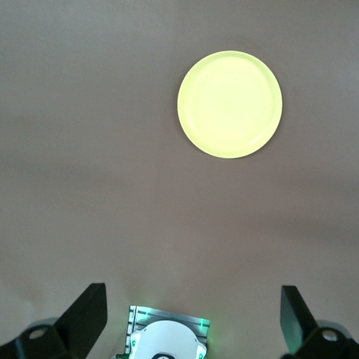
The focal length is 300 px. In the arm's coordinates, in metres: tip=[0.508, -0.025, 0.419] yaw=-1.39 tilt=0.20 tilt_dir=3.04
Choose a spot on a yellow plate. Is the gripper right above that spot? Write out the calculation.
Yellow plate: at (229, 105)
Going straight down, the gripper lands at: (220, 148)
Error right in the image: about 0.018 m
Error up in the image: about 0.079 m
Image right, in the arm's axes = (cos(yaw), sin(yaw)) = (cos(-1.39), sin(-1.39)) = (0.180, -0.984)
Image up, in the arm's axes = (-sin(yaw), cos(yaw)) = (0.984, 0.180)
Move = error right * image right + error up * image up = 0.018 * (0.180, -0.984) + 0.079 * (0.984, 0.180) = (0.081, -0.003) m
New position = tip + move = (0.508, -0.025) + (0.081, -0.003) = (0.589, -0.028) m
Length of the move = sqrt(0.081^2 + (-0.003)^2) = 0.081 m
Lined up (within 0.02 m)? 0.081 >= 0.02, so no
